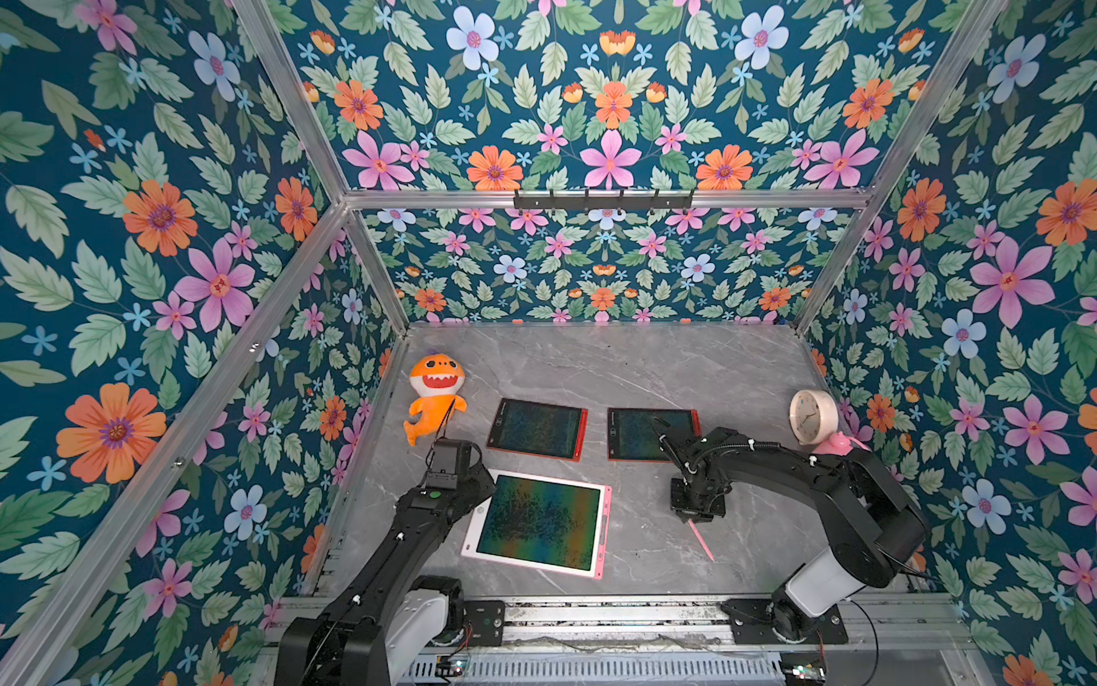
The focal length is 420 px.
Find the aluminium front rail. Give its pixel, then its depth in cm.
(531, 622), 76.7 cm
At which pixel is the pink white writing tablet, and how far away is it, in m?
(559, 524), 0.866 m
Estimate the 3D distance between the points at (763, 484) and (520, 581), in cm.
50.1
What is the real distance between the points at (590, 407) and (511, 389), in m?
0.213
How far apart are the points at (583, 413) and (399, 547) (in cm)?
57.3
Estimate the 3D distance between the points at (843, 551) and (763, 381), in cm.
67.7
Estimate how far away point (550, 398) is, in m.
1.072
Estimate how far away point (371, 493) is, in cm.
92.0
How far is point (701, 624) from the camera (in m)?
0.763
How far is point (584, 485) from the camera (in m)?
0.922
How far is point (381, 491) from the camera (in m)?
0.919
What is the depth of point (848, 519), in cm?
45.6
